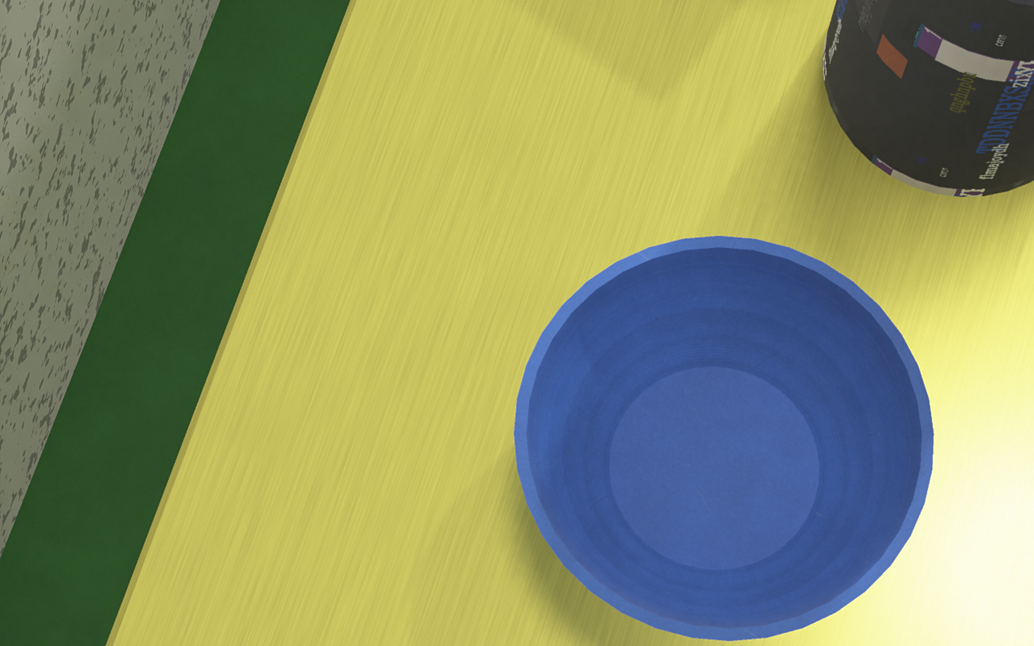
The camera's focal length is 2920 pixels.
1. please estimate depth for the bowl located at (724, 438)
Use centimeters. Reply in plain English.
In this image, the depth of the bowl located at (724, 438) is roughly 72.6 cm.
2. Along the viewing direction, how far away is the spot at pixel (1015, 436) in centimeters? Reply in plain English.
From where the picture was taken, the spot at pixel (1015, 436) is about 73.1 cm away.
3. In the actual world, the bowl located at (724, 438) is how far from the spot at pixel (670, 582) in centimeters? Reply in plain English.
distance from the bowl located at (724, 438) to the spot at pixel (670, 582) is roughly 4.1 cm
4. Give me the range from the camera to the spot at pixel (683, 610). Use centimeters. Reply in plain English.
In camera coordinates, the spot at pixel (683, 610) has a depth of 69.7 cm.
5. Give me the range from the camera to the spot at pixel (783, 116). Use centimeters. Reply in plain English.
The spot at pixel (783, 116) has a depth from the camera of 75.7 cm.
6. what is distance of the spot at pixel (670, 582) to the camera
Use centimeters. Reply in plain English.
The estimated depth of the spot at pixel (670, 582) from the camera is 70.9 cm.
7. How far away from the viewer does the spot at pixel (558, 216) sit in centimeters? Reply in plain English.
In camera coordinates, the spot at pixel (558, 216) has a depth of 74.7 cm.
